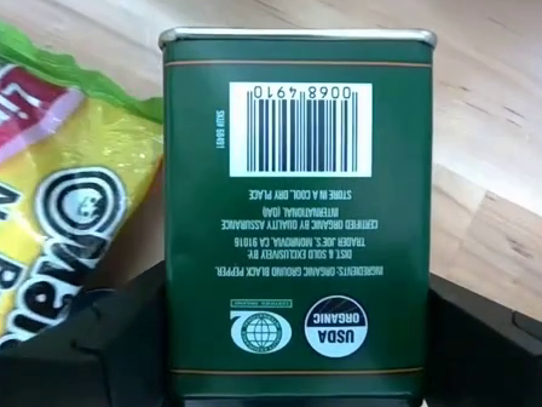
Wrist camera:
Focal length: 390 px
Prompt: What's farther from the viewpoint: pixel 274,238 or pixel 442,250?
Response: pixel 442,250

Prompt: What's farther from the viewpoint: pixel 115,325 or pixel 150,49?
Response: pixel 150,49

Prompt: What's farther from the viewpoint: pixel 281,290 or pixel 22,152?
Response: pixel 22,152

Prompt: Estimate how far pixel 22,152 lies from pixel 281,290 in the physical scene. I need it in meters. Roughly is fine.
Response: roughly 0.08 m

